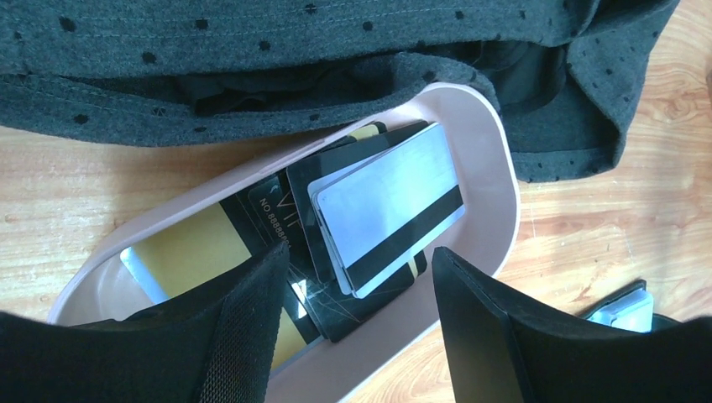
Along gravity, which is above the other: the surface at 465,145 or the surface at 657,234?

the surface at 465,145

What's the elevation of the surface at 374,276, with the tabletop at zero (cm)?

2.4 cm

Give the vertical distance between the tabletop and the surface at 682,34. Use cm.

0.0 cm

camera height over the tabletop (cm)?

16.4 cm

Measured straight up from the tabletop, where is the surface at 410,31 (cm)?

3.4 cm

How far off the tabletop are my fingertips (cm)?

3.6 cm

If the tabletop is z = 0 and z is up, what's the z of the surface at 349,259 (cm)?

2.5 cm

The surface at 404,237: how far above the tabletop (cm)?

1.9 cm

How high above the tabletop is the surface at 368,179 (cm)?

1.9 cm

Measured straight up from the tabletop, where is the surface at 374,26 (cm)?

2.9 cm

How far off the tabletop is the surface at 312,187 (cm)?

2.1 cm

